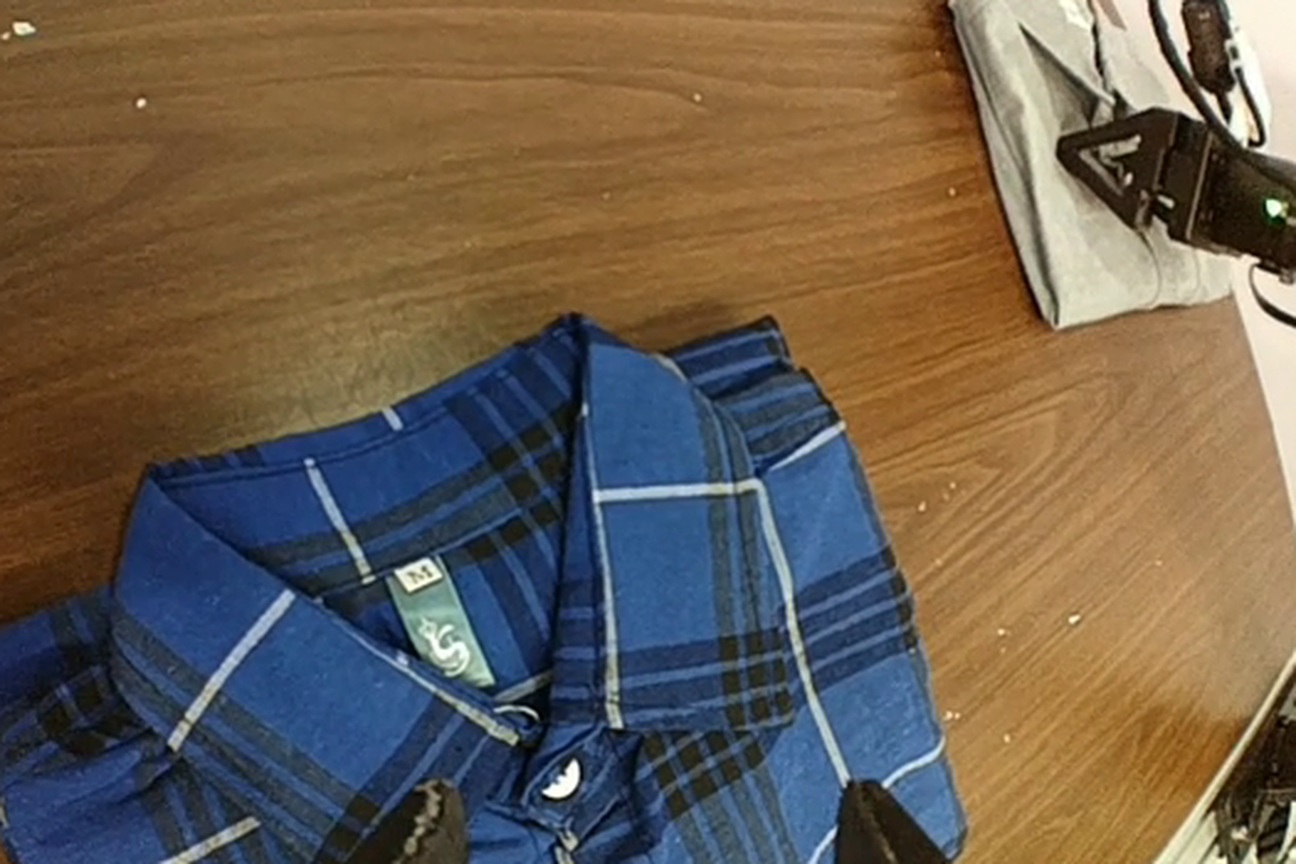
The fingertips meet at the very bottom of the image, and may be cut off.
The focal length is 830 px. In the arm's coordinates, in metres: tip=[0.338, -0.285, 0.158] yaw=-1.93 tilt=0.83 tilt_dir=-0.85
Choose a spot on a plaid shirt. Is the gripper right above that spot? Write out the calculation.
Plaid shirt: at (178, 744)
Where the gripper would land: (445, 725)
Gap right in the image ≈ -0.063 m
Gap up in the image ≈ -0.008 m
Image right, in the arm's axes = (cos(yaw), sin(yaw)) = (cos(-1.93), sin(-1.93)) = (-0.352, -0.936)
Image up, in the arm's axes = (-sin(yaw), cos(yaw)) = (0.936, -0.352)
Move = gap right · image right + gap up · image up = -0.063 · (-0.352, -0.936) + (-0.008) · (0.936, -0.352) = (0.015, 0.062) m
Goal = tip + move = (0.338, -0.285) + (0.015, 0.062) = (0.353, -0.223) m
Distance to move = √(0.015² + 0.062²) = 0.064 m
Lined up (within 0.02 m)? 0.064 ≥ 0.02, so no
